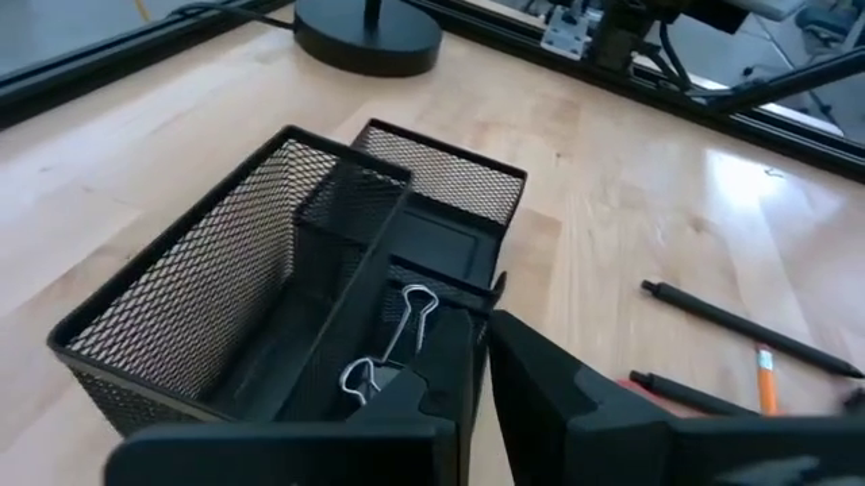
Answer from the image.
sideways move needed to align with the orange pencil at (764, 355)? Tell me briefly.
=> Roughly 18.3 cm right for the orange pencil at (764, 355).
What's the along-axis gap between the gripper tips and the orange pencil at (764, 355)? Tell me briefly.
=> Close to 12.3 cm.
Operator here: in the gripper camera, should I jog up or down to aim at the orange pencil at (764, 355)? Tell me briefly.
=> Looks like down.
